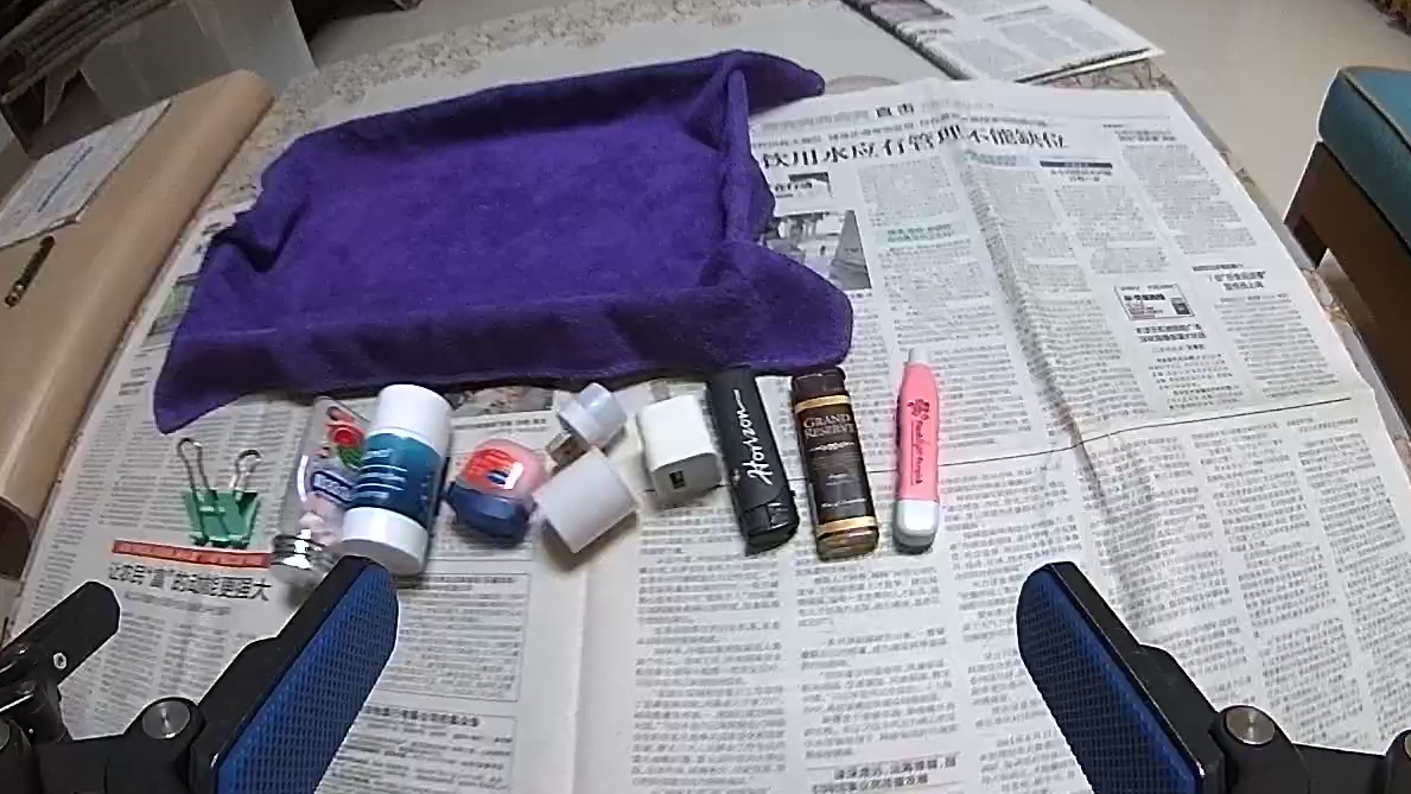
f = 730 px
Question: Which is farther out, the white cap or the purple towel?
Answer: the purple towel

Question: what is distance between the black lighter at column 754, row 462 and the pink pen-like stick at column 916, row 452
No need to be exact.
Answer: 6 cm

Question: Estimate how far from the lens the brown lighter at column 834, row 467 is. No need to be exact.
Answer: 27 cm

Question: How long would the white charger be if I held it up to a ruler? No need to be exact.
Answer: 4 cm

